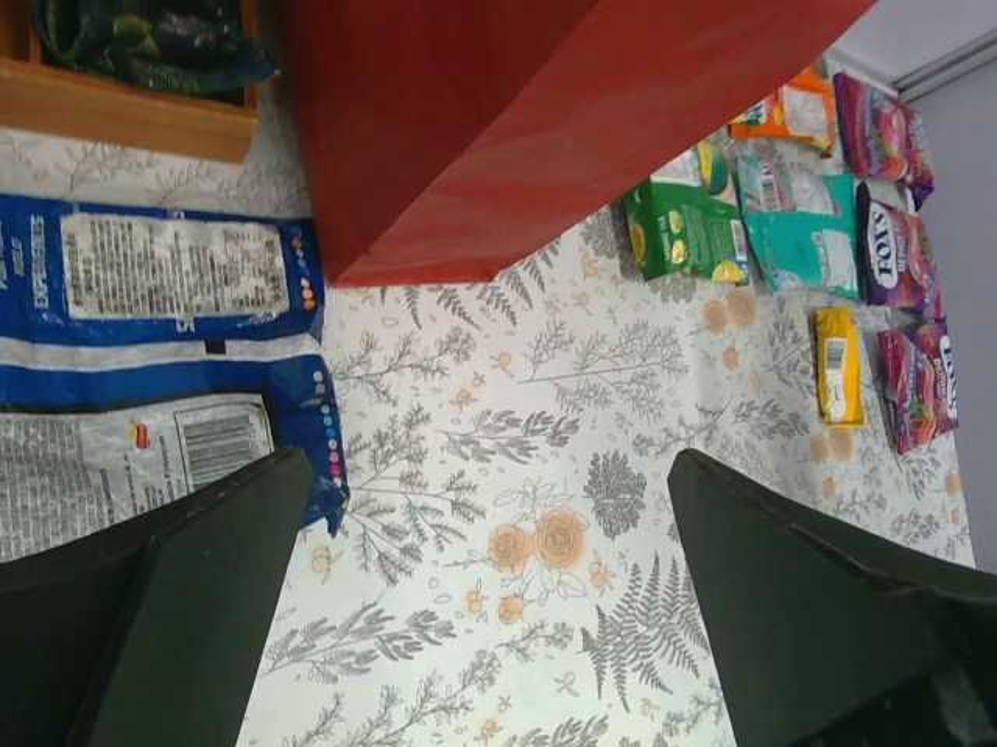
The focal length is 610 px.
Question: Rotate this image 180 degrees: would the green snack packet at 798,210 then appear higher than the yellow packet at 838,389?
Answer: no

Question: Hit the purple packet at 919,354 from its left side, as seen in the image: would it move toward the picture's middle?
Answer: no

